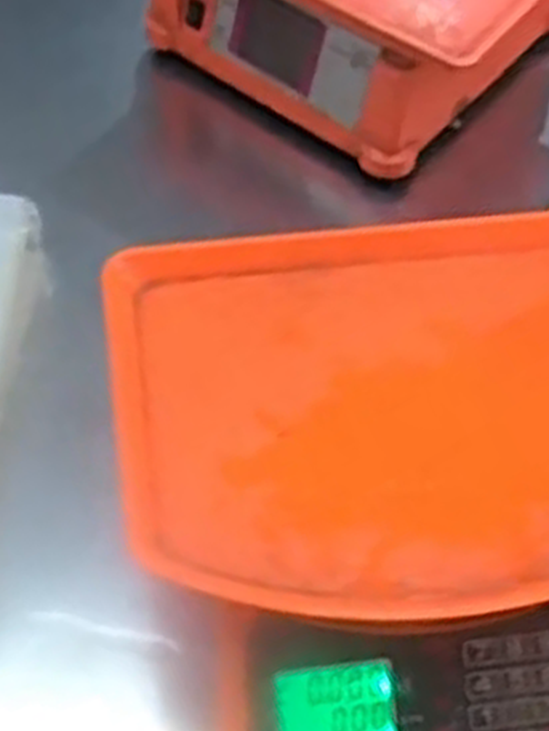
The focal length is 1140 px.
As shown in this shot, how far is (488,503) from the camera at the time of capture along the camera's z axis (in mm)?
533

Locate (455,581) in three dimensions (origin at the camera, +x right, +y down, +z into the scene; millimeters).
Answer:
(81, 97, 507)

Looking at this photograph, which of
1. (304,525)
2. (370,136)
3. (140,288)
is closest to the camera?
(304,525)

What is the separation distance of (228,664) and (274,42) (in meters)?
0.449

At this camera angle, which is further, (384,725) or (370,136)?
(370,136)

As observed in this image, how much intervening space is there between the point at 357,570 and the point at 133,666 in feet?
0.516

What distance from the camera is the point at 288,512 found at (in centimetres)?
52.7

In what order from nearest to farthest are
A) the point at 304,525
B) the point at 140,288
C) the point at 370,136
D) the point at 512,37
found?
the point at 304,525
the point at 140,288
the point at 370,136
the point at 512,37

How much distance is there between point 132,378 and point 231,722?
17.2cm

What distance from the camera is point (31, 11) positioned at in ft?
3.517

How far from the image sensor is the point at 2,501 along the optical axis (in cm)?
63.7

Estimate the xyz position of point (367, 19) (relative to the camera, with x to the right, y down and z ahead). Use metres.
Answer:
(0.056, -0.210, 0.713)

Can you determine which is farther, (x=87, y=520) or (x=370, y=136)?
(x=370, y=136)

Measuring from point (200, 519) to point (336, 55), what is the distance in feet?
1.249

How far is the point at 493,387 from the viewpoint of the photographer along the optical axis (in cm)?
57.1

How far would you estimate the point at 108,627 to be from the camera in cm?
60.8

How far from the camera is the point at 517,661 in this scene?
0.549 meters

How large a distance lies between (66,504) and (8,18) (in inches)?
23.67

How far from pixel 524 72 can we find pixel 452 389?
388 mm

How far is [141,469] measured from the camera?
20.97 inches

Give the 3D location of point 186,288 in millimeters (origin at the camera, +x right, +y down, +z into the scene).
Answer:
(-45, -39, 590)

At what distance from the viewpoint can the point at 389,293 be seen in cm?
60.1
